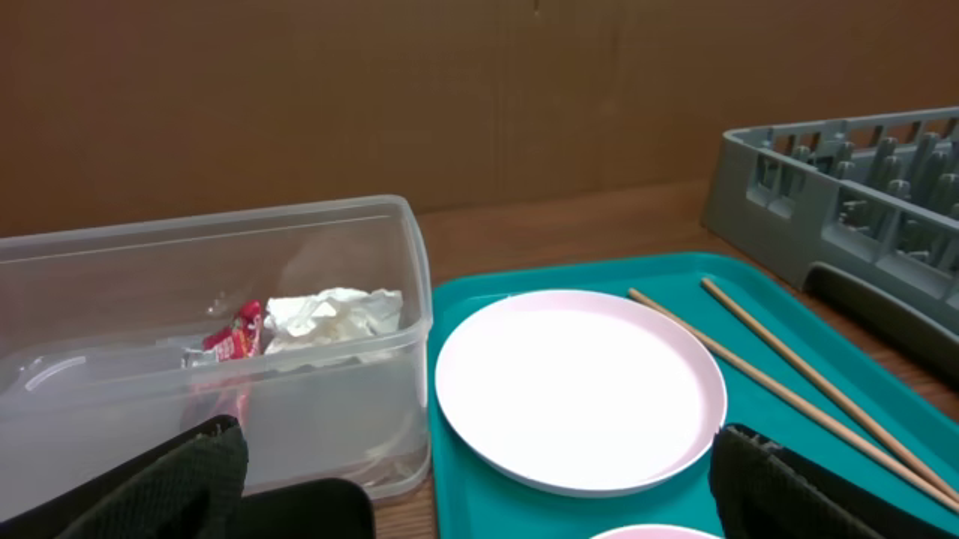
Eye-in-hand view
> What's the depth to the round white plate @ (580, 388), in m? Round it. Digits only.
0.33
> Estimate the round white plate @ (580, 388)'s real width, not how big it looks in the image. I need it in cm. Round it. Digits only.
18
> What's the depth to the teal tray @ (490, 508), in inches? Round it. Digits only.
10
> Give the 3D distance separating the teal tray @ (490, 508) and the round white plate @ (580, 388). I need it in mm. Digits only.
106
